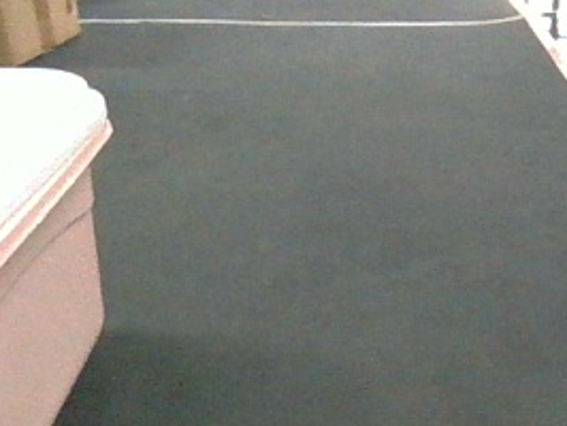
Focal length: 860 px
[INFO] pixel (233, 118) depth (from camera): 103.4 cm
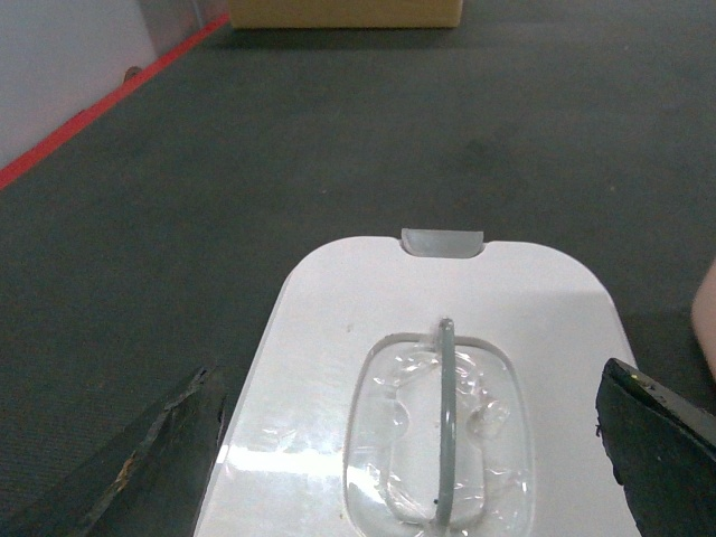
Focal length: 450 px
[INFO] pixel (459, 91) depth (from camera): 64.9 cm
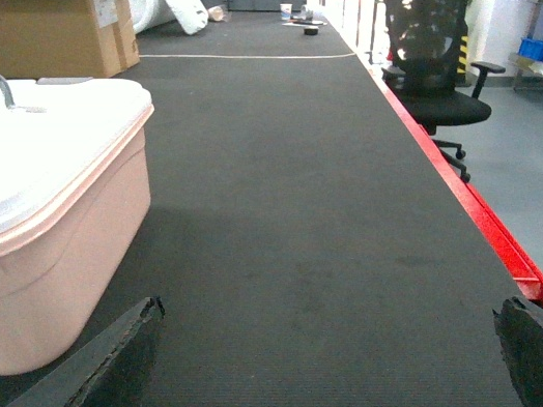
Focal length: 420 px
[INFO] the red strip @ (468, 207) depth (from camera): 56.3 cm
